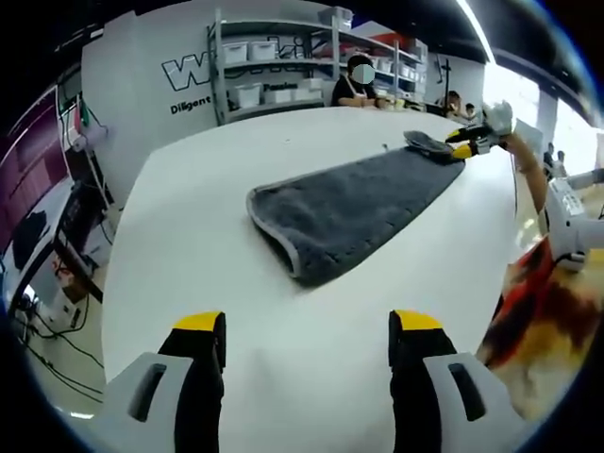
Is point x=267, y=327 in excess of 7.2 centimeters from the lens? yes
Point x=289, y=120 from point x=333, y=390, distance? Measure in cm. 91.4 centimeters
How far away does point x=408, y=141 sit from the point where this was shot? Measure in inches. 17.8 inches
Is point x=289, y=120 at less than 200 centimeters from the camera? yes
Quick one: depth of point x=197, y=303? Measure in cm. 17.1 centimeters
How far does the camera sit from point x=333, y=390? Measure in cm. 11.2 centimeters
